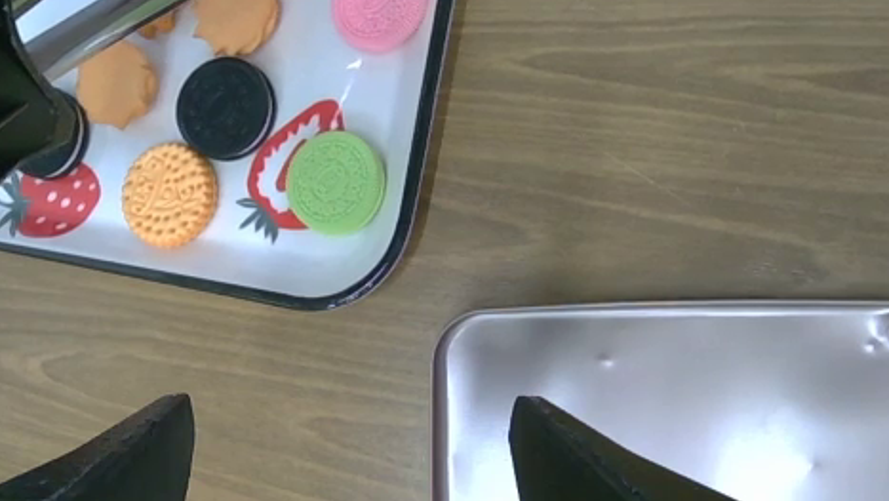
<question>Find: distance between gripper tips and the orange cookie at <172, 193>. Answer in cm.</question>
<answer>22.3 cm</answer>
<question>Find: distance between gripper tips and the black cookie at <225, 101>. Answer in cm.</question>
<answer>22.6 cm</answer>
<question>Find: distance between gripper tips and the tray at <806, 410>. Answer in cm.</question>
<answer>20.8 cm</answer>
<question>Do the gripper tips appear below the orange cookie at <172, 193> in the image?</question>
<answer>yes</answer>
